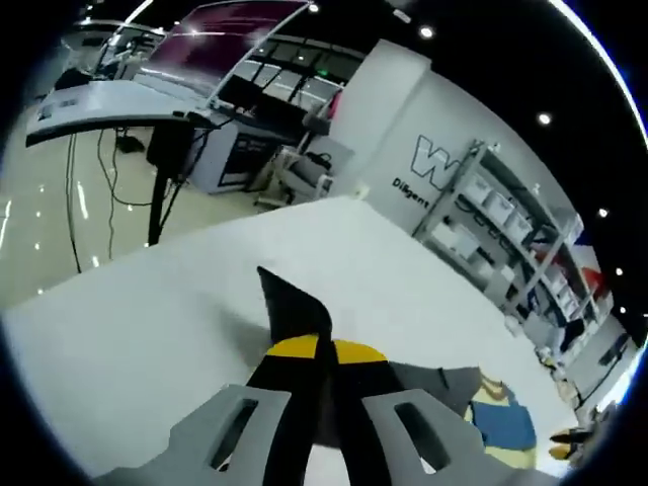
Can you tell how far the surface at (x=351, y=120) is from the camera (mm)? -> 2189
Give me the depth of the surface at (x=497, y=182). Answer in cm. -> 202.7
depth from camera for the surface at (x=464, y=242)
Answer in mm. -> 2041
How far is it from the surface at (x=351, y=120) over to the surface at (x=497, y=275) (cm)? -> 234.6
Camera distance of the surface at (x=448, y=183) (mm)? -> 2280
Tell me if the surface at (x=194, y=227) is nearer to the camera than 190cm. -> Yes.
